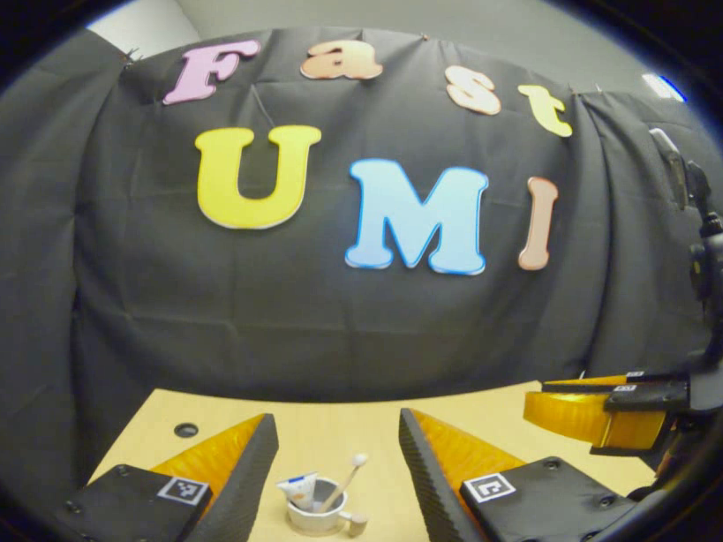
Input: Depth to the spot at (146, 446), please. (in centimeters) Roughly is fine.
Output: 35 centimeters
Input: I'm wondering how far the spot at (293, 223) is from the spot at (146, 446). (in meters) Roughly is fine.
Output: 0.73 meters
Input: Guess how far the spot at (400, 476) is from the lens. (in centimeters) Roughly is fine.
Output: 42 centimeters
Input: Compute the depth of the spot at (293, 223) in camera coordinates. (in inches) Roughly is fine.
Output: 29 inches
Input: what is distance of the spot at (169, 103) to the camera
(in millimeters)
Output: 591 millimeters
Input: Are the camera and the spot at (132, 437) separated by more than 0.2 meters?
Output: yes
